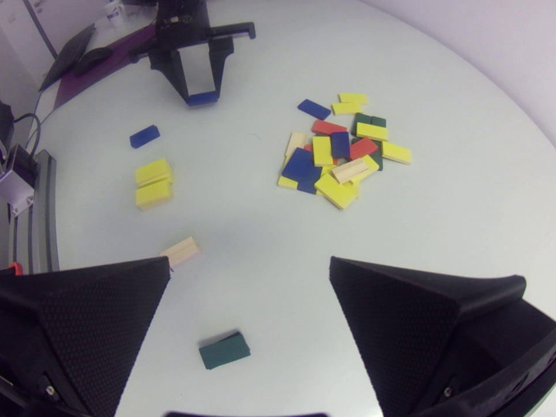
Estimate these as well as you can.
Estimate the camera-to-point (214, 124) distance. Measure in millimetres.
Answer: 347 millimeters.
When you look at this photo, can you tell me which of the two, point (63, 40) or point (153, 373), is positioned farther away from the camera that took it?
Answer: Point (63, 40).
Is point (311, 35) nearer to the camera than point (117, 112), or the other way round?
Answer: Point (117, 112).
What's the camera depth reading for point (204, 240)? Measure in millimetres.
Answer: 267 millimeters.
